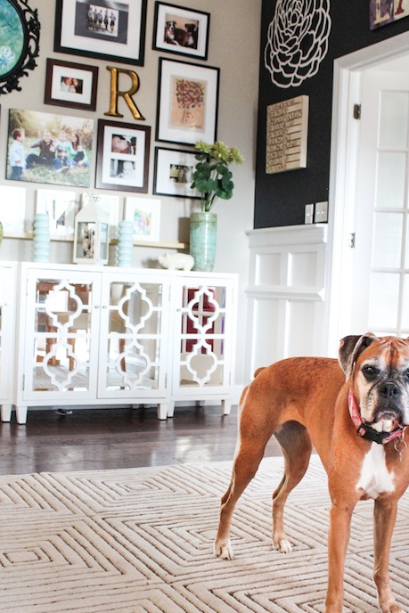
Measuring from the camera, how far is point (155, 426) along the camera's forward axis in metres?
4.00

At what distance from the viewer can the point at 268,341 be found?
484 centimetres

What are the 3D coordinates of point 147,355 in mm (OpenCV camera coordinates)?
(-321, 273, 4200)

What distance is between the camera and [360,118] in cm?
432

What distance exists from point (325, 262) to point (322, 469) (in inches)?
59.5

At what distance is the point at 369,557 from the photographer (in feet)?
6.70

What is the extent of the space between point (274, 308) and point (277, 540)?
9.22ft

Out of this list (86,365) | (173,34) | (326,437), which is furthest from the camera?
(173,34)

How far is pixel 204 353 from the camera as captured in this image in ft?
14.5

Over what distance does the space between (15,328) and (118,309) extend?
1.85ft

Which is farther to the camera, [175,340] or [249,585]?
[175,340]

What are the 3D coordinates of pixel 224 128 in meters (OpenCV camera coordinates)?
(0.13, -1.15, 4.94)

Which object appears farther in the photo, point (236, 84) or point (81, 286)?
point (236, 84)

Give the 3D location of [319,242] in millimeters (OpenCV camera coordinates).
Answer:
(658, -363, 4337)

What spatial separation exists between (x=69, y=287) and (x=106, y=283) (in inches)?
8.4

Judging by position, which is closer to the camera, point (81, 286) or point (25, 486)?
point (25, 486)

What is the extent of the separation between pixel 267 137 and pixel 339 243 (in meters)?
1.05

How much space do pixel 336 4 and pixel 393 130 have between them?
0.77 m

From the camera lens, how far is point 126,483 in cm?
270

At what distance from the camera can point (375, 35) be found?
401cm

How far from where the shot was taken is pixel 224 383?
4.46 metres

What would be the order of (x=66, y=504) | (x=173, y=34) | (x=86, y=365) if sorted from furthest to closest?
1. (x=173, y=34)
2. (x=86, y=365)
3. (x=66, y=504)

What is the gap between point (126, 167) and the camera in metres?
4.59
